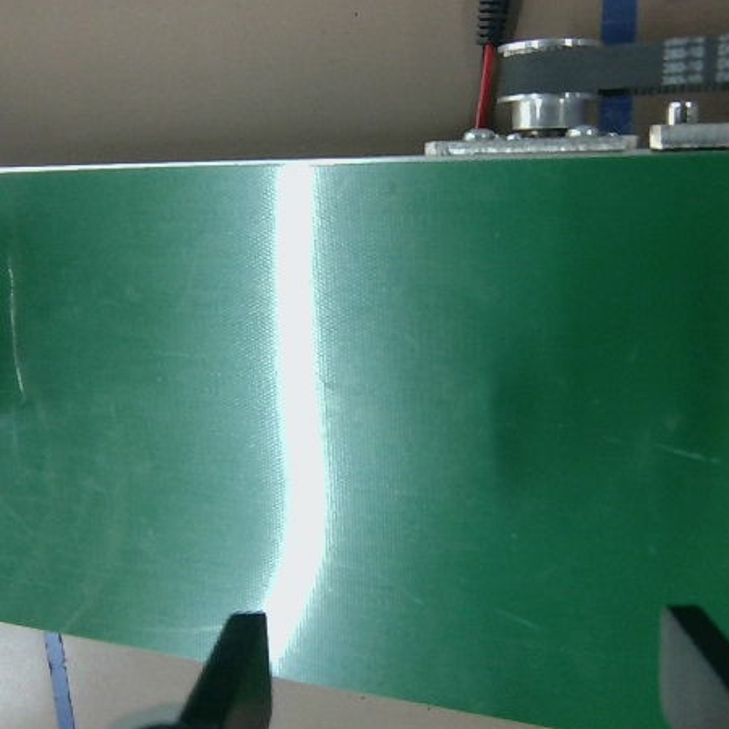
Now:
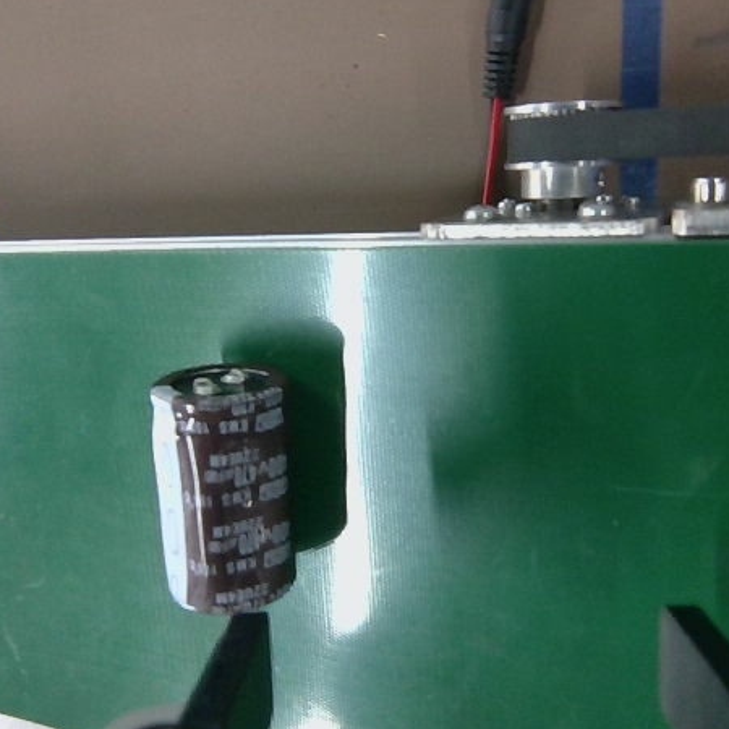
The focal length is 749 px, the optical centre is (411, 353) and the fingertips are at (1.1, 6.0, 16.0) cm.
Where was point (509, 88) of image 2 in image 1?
[499, 36]
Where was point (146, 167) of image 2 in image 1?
[150, 108]
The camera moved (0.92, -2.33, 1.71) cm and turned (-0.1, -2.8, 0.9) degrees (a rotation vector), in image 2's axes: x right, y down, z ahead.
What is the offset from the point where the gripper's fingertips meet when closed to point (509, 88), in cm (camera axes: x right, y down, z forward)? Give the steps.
Match in image 1: (499, 36)
Lens distortion: small
Without the rotation = (499, 36) rotated by (0.1, 2.8, -0.9) degrees = (531, 31)
Disparity in y = 31 - 88 = -57 px
Pixels from centre = 31 - 353 = -322 px
Depth = (focal length · move down - pixels from centre · move ahead) / disparity = (749 · (-2.33) - (-322) · 1.71) / (-57) = (-1745.17 - (-550.62)) / (-57) = -1194.55 / (-57) = 21.0 cm
Right of the camera = (x - centre x) · depth / focal length = (509 - 411) · 21.0 / 749 = 2.7 cm
Down from the camera = (y - centre y) · depth / focal length = (88 - 353) · 21.0 / 749 = -7.4 cm
From the fingertips = (right, down, depth) - fingertips = (2.7, -7.4, 21.0) - (1.1, 6.0, 16.0) = (1.6, -13.4, 5.0) cm
Would closing now pinch that exact spot? no
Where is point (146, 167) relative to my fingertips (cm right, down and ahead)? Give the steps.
Match in image 1: (150, 108)
Lens distortion: small
Without the rotation = (150, 108) rotated by (0.1, 2.8, -0.9) degrees = (187, 114)
Disparity in y = 114 - 167 = -53 px
Pixels from centre = 114 - 353 = -239 px
Depth = (focal length · move down - pixels from centre · move ahead) / disparity = (749 · (-2.33) - (-239) · 1.71) / (-53) = (-1745.17 - (-408.69)) / (-53) = -1336.48 / (-53) = 25.2 cm
Right of the camera = (x - centre x) · depth / focal length = (146 - 411) · 25.2 / 749 = -8.9 cm
Down from the camera = (y - centre y) · depth / focal length = (167 - 353) · 25.2 / 749 = -6.3 cm
From the fingertips = (right, down, depth) - fingertips = (-8.9, -6.3, 25.2) - (1.1, 6.0, 16.0) = (-10.0, -12.3, 9.2) cm
Would closing now pinch that exact spot? no
